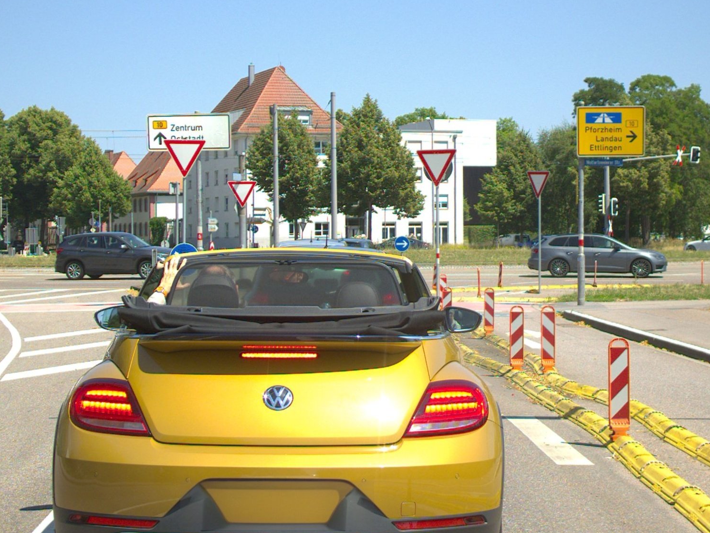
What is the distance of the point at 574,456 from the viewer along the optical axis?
448 inches

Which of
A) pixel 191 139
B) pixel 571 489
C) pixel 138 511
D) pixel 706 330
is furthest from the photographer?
pixel 191 139

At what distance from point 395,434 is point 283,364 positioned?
51 cm

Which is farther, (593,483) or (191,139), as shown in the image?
(191,139)

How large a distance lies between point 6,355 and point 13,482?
11695mm

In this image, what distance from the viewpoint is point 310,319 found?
24.0 feet

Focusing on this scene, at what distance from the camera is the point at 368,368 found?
242 inches

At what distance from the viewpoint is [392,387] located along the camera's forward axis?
611 cm

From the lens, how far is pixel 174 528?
5844mm

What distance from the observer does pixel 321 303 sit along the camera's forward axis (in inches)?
288

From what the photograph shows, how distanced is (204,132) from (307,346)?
1183 inches

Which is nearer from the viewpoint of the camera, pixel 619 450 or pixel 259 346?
pixel 259 346

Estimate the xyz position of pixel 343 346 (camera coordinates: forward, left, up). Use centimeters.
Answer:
(625, 4, -30)

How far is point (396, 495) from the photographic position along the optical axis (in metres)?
5.81

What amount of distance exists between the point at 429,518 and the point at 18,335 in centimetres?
2098

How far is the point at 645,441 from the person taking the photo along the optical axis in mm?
11716

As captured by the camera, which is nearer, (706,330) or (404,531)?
(404,531)

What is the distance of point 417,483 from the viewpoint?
588 centimetres

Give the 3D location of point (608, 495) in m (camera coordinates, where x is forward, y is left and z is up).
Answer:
(9.64, -1.49, -1.34)

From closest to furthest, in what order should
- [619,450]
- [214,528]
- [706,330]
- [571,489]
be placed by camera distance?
[214,528] < [571,489] < [619,450] < [706,330]

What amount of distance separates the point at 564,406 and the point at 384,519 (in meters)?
8.84

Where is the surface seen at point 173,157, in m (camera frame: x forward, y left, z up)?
(32.18, 3.57, 2.14)

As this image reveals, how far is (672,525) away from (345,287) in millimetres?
2562
